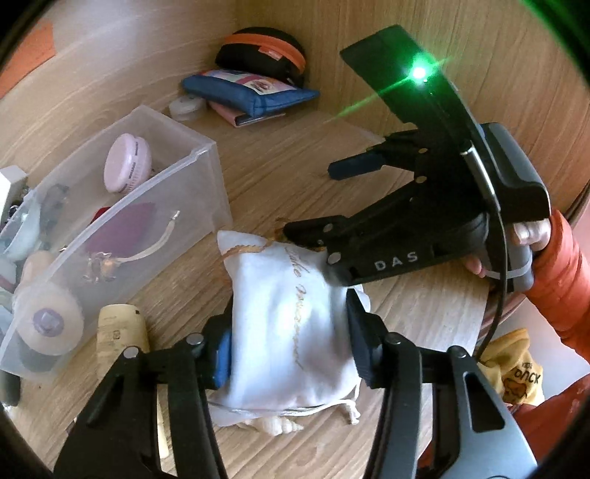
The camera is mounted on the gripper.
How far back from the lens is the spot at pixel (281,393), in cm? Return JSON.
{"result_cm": 8.6}

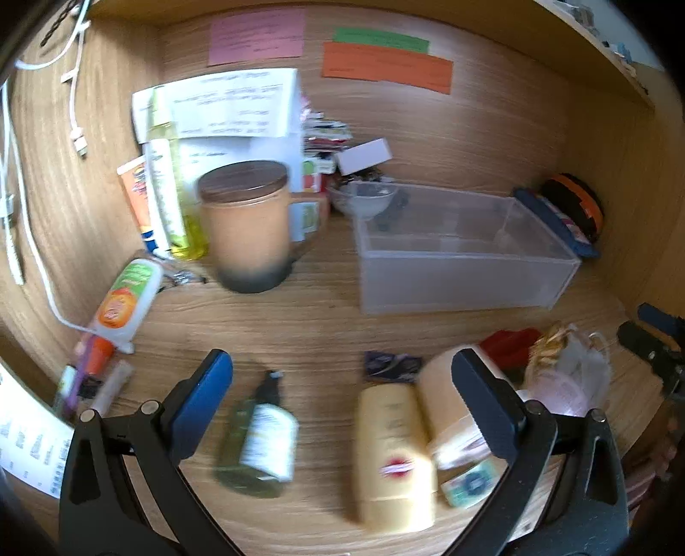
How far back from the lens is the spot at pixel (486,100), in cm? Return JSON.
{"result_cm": 33.2}

